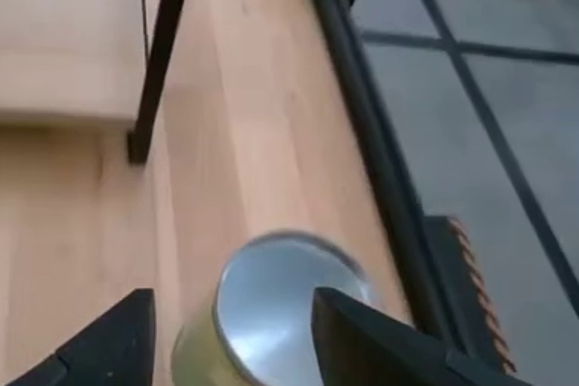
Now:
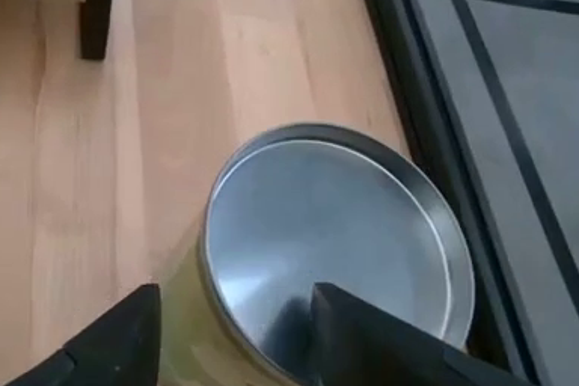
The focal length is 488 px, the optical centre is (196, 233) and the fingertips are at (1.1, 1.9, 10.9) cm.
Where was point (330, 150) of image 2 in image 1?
[306, 249]
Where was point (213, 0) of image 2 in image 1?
[225, 114]
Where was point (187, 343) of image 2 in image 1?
[205, 370]
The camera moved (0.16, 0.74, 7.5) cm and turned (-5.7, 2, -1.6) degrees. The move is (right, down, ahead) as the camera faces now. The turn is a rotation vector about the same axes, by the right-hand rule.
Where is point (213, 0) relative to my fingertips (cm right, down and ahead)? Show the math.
Match in image 1: (225, 114)
Lens distortion: small
Without the rotation = (225, 114) rotated by (5.7, -2, 1.6) degrees = (213, 62)
Shift in y = 62 - 0 = 62 px
Pixels from centre = 62 - 233 = -171 px
Depth = (focal length * move down - pixels from centre * move ahead) / shift = (488 * 0.74 - (-171) * 7.5) / 62 = (361.12 - (-1282.5)) / 62 = 1643.62 / 62 = 26.5 cm
Right of the camera = (x - centre x) * depth / focal length = (213 - 196) * 26.5 / 488 = 0.9 cm
Down from the camera = (y - centre y) * depth / focal length = (0 - 233) * 26.5 / 488 = -12.7 cm
From the fingertips = (right, down, depth) - fingertips = (0.9, -12.7, 26.5) - (1.1, 1.9, 10.9) = (-0.2, -14.6, 15.6) cm
Between the fingers? no
